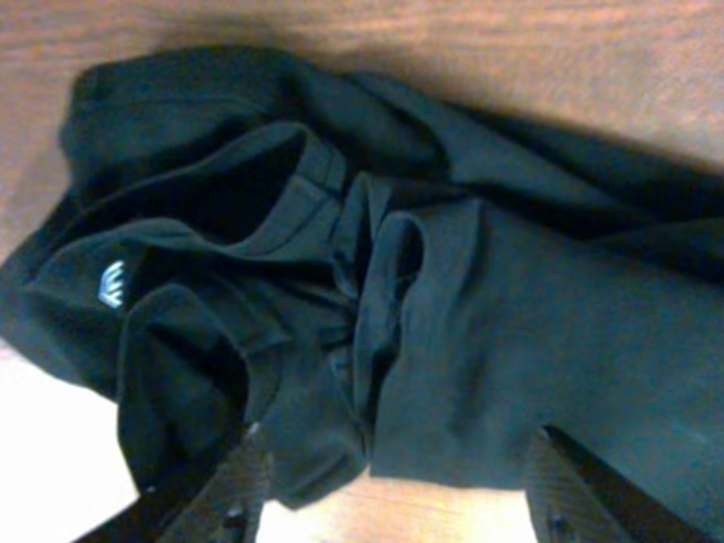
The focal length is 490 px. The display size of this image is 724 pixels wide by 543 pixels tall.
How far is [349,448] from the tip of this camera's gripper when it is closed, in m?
0.16

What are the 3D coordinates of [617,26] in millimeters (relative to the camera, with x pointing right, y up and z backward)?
(101, 97, -186)

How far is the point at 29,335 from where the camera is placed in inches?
10.65

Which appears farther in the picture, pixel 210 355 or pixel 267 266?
pixel 210 355

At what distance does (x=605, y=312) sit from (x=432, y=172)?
0.09m

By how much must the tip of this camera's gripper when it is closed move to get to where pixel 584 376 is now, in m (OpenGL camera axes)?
(0.075, -0.004, -0.078)

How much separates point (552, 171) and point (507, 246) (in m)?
0.04

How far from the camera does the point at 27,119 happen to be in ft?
0.94

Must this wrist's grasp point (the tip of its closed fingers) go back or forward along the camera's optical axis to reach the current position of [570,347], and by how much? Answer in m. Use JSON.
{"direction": "forward", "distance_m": 0.079}

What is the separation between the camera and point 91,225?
0.710 ft

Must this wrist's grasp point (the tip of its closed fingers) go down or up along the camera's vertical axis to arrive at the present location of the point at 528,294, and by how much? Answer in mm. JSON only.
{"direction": "up", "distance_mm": 26}

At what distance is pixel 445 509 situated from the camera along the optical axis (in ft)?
0.89

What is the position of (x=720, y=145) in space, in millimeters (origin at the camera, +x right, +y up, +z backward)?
(144, 51, -185)

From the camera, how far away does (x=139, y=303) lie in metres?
0.21

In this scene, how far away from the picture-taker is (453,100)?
0.698 feet

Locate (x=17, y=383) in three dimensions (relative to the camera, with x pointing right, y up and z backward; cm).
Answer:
(-23.4, -7.7, -34.8)

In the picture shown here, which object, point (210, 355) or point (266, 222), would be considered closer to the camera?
point (266, 222)

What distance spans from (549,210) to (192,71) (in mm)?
162

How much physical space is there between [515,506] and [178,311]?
0.656 feet

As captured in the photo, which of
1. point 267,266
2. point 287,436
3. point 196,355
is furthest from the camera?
point 196,355

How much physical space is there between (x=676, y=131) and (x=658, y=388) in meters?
0.10

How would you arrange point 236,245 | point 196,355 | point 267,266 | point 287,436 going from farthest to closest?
1. point 196,355
2. point 287,436
3. point 267,266
4. point 236,245

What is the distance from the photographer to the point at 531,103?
7.99 inches

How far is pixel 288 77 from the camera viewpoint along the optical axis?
21.1 cm

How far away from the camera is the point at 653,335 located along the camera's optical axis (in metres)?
0.16

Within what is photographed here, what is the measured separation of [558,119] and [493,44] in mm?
42

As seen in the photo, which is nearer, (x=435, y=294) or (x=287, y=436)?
(x=435, y=294)
